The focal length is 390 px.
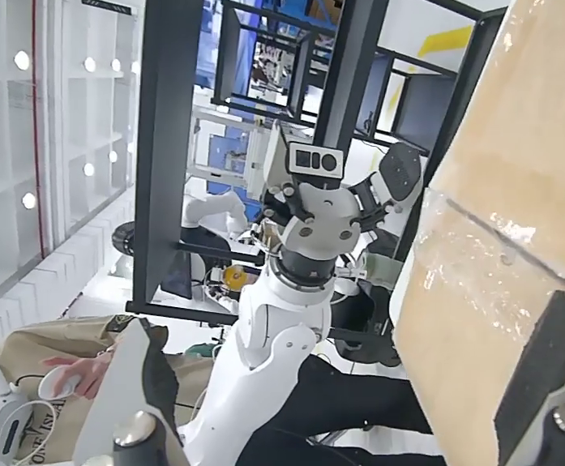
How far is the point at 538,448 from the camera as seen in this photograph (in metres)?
0.056

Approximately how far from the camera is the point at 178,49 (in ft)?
2.588

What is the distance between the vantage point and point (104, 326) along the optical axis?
0.932 meters

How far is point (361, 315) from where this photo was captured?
54.68 inches

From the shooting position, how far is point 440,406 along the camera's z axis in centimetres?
20.3

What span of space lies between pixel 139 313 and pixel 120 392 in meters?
0.805

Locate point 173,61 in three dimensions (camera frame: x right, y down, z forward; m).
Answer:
(-0.192, -0.297, 0.767)

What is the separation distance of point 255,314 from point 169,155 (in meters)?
0.512

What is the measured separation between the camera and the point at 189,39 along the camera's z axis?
0.858 meters

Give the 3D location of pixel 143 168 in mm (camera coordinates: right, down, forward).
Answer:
(-238, -103, 749)

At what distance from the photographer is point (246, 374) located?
0.456 metres

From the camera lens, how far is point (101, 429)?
0.283ft

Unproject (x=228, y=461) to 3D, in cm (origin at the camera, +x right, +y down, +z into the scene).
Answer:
(-7.3, 29.9, 50.3)

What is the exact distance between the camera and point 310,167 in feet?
1.417
